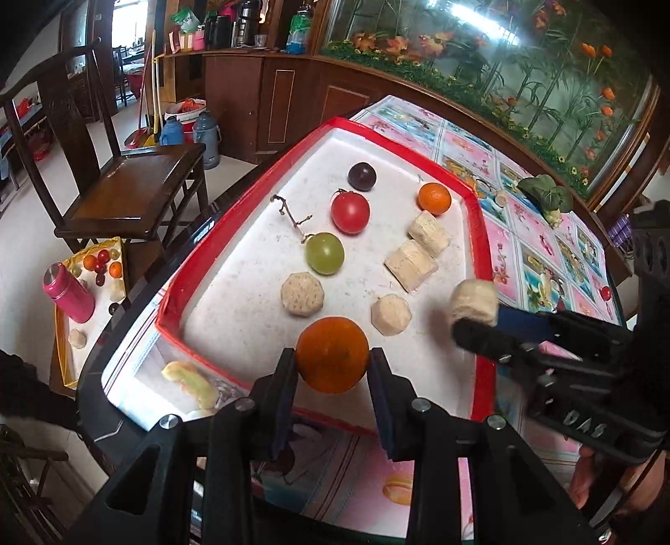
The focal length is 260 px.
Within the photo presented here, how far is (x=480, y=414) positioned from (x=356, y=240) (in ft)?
0.52

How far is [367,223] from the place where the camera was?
195mm

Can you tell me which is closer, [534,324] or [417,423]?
[417,423]

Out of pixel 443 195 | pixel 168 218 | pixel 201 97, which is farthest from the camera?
pixel 201 97

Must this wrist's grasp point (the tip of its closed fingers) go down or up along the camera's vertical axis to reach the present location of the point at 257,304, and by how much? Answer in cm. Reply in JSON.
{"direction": "up", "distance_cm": 2.5}

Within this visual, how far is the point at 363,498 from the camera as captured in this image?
4.36 inches

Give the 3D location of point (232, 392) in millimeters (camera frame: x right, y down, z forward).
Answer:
(-57, 59, 131)

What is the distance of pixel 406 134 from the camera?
377 mm

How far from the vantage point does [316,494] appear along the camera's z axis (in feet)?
0.36

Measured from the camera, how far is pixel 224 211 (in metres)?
0.19

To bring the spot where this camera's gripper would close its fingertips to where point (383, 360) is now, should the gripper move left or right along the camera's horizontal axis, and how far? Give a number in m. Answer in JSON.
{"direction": "right", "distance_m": 0.022}

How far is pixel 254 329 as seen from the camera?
145 millimetres

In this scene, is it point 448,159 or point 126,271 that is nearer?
point 448,159

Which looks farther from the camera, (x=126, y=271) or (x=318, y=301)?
(x=126, y=271)

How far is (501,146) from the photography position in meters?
0.93

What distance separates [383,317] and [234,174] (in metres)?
1.47

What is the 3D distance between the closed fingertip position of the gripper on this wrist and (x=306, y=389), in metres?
0.03

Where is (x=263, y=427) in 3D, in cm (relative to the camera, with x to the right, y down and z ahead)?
(-2.1, 4.3, 6.9)

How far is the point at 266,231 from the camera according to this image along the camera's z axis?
18.3 cm

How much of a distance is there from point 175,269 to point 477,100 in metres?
1.41

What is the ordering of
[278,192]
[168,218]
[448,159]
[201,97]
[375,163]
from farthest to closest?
[201,97] > [168,218] > [448,159] > [375,163] > [278,192]

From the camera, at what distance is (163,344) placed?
12.6 centimetres

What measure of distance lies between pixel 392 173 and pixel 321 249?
0.17m

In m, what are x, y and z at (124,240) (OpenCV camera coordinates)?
(-0.488, -0.115, 0.455)

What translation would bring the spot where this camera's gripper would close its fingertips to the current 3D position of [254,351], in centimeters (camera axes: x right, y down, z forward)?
(-4.3, 0.1, 0.9)

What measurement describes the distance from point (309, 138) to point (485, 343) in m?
0.23

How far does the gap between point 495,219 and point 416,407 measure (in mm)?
333
